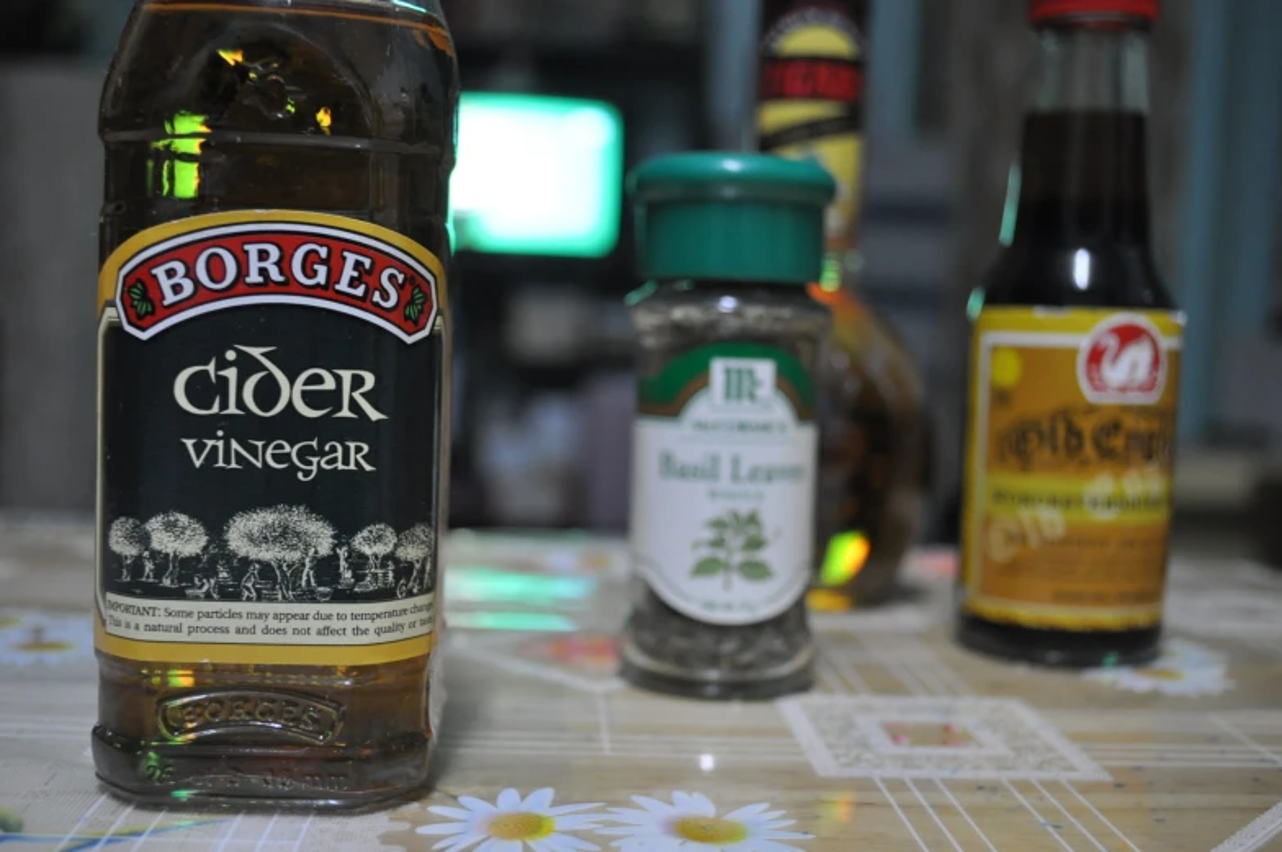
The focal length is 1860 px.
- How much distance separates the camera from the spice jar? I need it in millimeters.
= 361
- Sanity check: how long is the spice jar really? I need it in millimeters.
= 106
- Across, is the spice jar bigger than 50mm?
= No.
